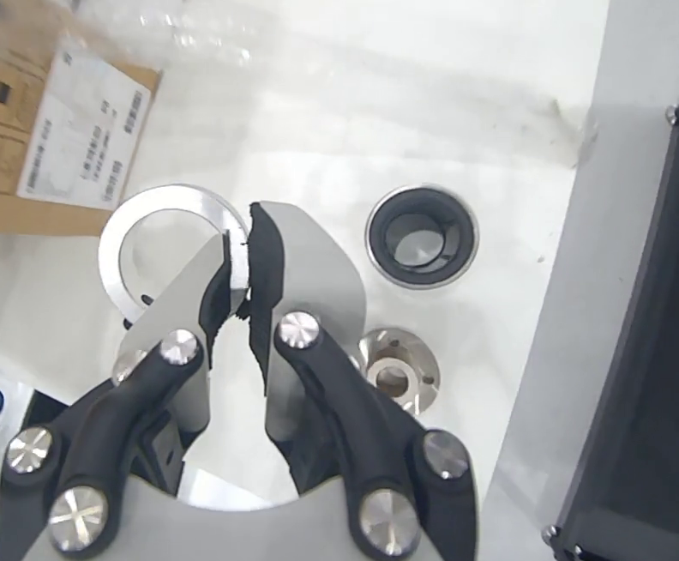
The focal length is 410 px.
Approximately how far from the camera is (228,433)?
1.013 ft

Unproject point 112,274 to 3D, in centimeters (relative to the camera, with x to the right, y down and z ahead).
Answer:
(-7.4, -0.1, 12.2)

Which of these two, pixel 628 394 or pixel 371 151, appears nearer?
pixel 371 151

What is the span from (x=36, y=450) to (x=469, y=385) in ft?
0.840

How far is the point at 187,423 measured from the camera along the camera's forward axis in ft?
0.290

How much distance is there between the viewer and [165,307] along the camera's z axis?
0.312 ft

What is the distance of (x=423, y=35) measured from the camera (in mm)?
268

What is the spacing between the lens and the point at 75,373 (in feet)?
1.071

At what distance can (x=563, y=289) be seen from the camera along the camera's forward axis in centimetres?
86.4

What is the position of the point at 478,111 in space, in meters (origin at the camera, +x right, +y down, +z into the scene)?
(0.086, -0.106, 0.267)

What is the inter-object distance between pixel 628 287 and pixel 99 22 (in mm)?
936

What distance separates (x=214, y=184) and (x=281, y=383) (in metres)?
0.243

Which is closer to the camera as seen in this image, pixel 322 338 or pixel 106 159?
pixel 322 338

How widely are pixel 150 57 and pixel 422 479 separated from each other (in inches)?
12.57

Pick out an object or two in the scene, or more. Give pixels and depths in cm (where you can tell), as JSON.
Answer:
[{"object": "flat silver ring", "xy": [129, 246]}, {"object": "small metal flange", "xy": [399, 372], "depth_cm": 27.7}, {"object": "black-lined bearing ring", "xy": [419, 236]}]

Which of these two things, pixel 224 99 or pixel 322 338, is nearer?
pixel 322 338

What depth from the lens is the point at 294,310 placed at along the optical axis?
9.8cm

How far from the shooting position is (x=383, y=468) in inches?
2.77
